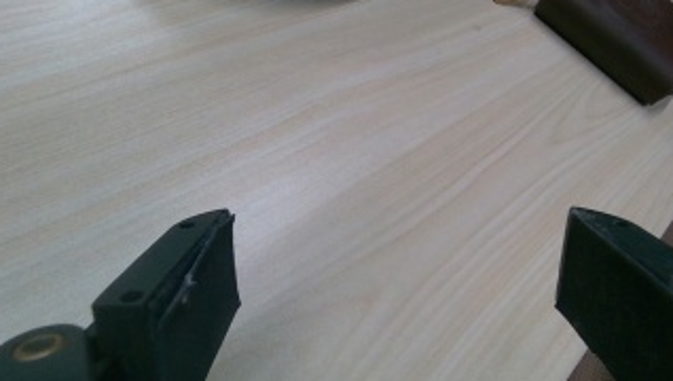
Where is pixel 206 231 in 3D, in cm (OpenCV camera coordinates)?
(-2.5, 0.8, 8.9)

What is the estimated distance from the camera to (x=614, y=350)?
0.077 metres

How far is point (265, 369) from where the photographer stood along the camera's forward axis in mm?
138

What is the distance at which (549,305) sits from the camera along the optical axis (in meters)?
0.182

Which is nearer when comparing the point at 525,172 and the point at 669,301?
the point at 669,301

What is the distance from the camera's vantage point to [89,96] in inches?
6.52

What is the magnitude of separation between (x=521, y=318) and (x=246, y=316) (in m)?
0.106

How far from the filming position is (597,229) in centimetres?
8.3

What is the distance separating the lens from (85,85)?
0.167 meters

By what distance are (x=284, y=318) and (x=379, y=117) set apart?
0.331 ft

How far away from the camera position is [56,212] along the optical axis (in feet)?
0.466

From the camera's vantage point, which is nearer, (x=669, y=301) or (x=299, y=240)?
(x=669, y=301)

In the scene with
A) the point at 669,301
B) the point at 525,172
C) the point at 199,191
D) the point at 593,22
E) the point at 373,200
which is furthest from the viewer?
the point at 593,22

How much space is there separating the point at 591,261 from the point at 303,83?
146mm

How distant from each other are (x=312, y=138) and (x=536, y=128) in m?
0.126

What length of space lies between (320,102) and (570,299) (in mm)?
135

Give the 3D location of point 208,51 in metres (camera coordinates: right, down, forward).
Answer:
(-0.053, -0.057, 0.193)

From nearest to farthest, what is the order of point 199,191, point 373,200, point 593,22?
point 199,191
point 373,200
point 593,22

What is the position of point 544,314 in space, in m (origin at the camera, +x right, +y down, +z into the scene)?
(0.084, 0.050, 0.180)

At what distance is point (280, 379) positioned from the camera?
13.8cm

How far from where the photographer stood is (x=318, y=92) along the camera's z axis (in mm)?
202

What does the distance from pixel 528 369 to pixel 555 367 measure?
0.042ft

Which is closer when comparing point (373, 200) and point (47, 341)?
point (47, 341)
